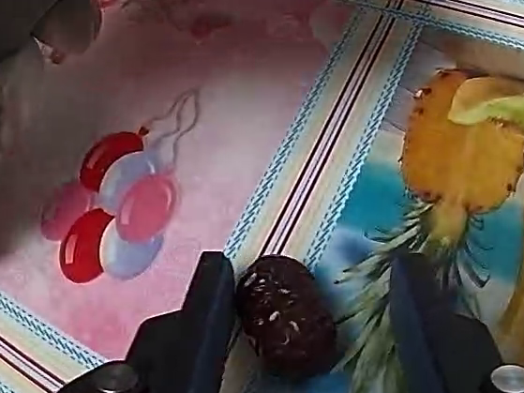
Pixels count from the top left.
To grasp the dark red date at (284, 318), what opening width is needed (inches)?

Somewhere near 0.8 in.

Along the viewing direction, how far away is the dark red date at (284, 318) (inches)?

The depth is 4.5 in.

